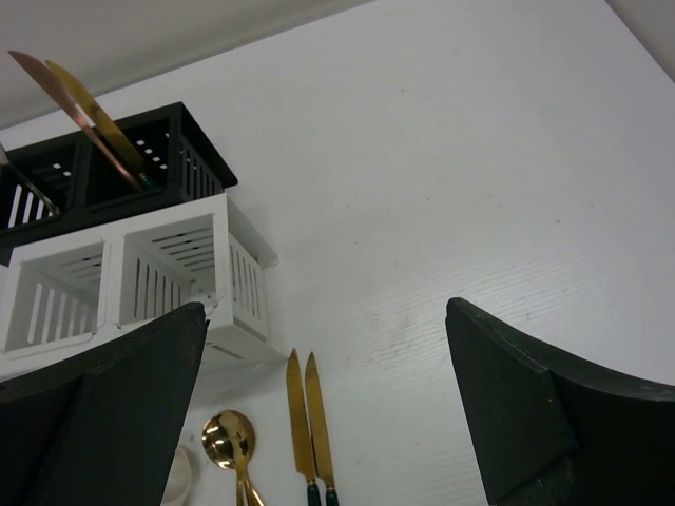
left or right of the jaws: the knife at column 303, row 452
From what I can see, left.
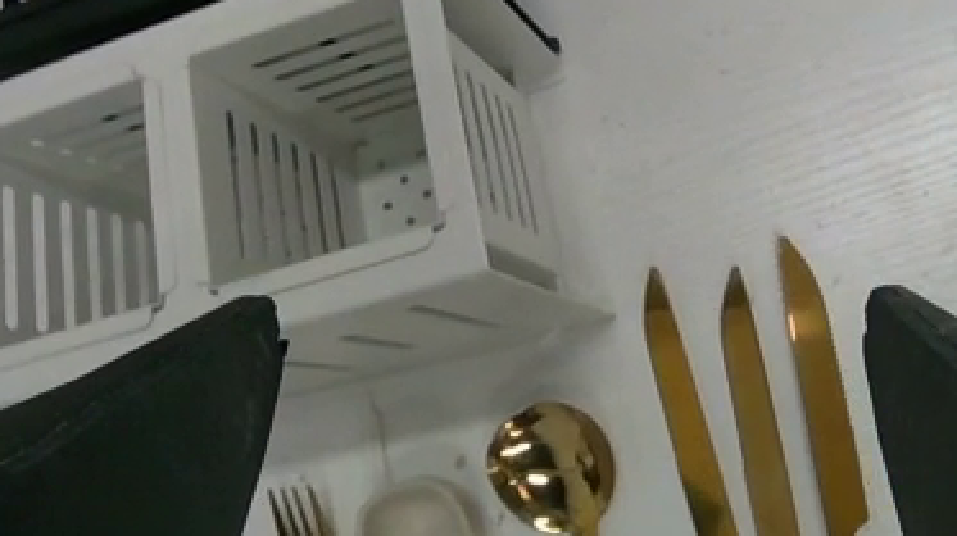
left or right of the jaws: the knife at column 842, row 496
From what I can see, right.
